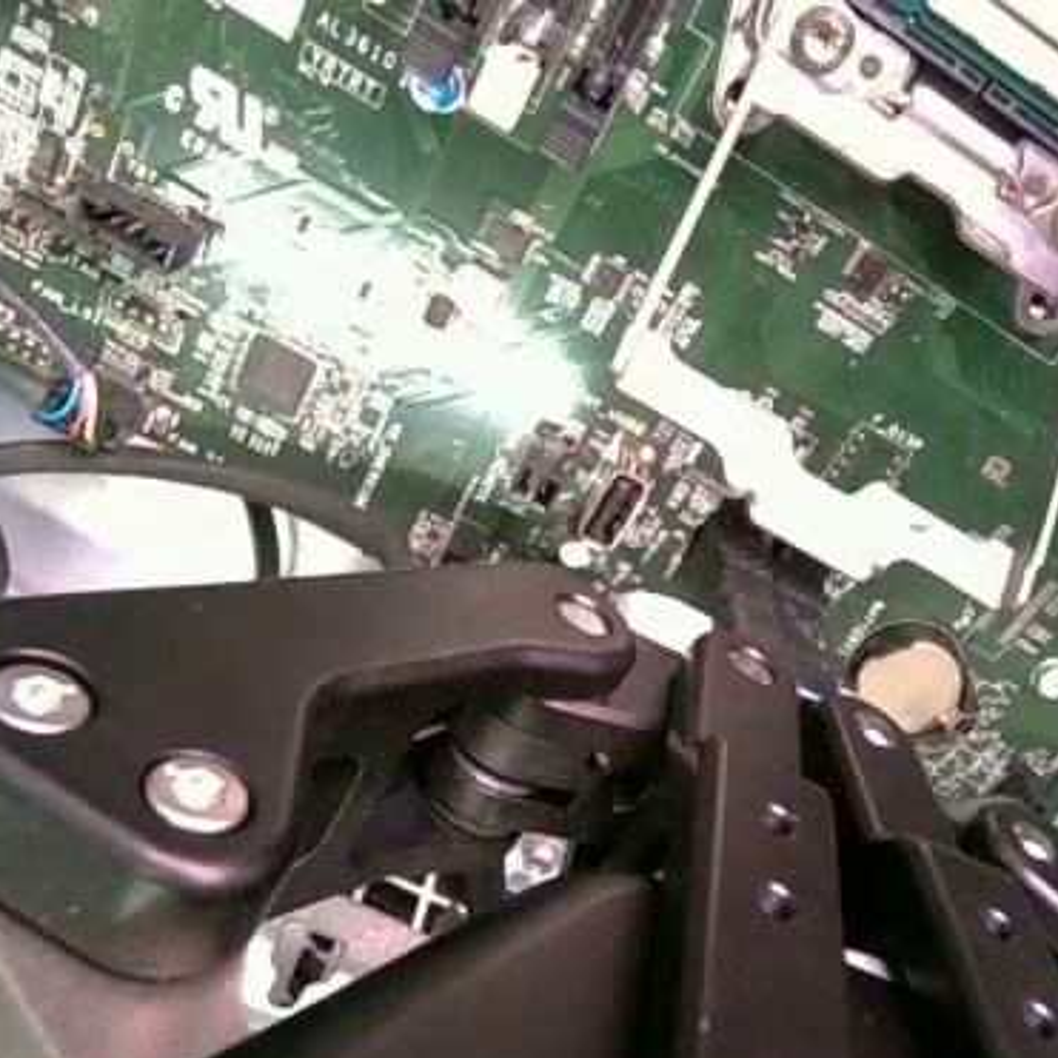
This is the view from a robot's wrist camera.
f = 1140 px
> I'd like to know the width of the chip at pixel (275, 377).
About 1.1 cm
